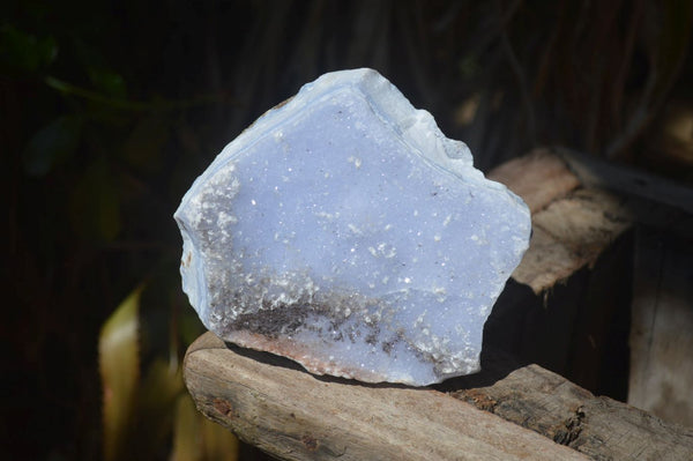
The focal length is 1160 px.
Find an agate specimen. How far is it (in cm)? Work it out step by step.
Position in the image: (351, 236)
Edges: (185, 198), (507, 274)
Span in the image = √((507 - 185)² + (274 - 198)²) = 331 px
Actual span ≈ 10.9 cm
Distance = focal length × actual span / span in the image = 1160 × 10.9 / 331 = 38.2 cm
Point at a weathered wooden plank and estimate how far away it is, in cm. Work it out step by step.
Position in the image: (560, 218)
Edges: (534, 151), (580, 267)
Span in the image = √((580 - 534)² + (267 - 151)²) = 125 px
Actual span ≈ 5.2 cm
Distance = focal length × actual span / span in the image = 1160 × 5.2 / 125 = 48.3 cm
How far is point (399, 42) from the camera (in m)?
0.67
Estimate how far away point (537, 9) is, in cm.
66.1
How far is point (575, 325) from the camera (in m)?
0.46
